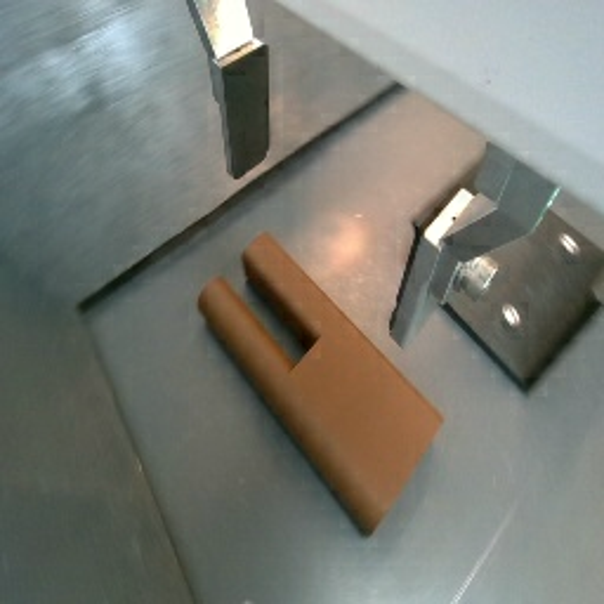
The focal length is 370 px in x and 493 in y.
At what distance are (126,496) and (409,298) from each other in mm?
162

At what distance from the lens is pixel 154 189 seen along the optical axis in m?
0.27

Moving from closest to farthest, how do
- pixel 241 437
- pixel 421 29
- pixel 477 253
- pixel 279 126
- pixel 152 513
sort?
pixel 421 29 < pixel 477 253 < pixel 152 513 < pixel 241 437 < pixel 279 126

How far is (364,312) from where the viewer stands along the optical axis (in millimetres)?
260

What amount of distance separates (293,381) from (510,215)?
0.471ft

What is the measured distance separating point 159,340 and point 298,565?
5.52 inches

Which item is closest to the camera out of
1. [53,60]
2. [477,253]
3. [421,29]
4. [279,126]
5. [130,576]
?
[421,29]

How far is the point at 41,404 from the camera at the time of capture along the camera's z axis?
0.19 meters

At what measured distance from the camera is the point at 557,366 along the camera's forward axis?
0.24 m

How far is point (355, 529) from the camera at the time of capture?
0.20 m

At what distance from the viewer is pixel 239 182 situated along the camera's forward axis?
30.2 centimetres

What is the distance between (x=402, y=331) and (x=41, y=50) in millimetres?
270

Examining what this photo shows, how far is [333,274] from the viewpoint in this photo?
0.28 m

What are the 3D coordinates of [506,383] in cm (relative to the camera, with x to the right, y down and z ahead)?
(13.5, 3.8, 23.5)

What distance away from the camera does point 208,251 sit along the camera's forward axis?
0.29 m

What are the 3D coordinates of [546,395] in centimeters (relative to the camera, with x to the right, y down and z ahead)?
(15.9, 4.3, 23.2)

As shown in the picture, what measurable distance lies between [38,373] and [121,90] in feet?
0.52

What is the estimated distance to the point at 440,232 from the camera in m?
0.10

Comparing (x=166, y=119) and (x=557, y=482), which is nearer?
(x=557, y=482)

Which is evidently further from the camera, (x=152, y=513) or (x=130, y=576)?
(x=152, y=513)

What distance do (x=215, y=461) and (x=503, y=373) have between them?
0.19 m

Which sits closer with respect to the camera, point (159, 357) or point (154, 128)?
point (159, 357)

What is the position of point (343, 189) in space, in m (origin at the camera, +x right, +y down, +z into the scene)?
(0.041, -0.073, 0.315)
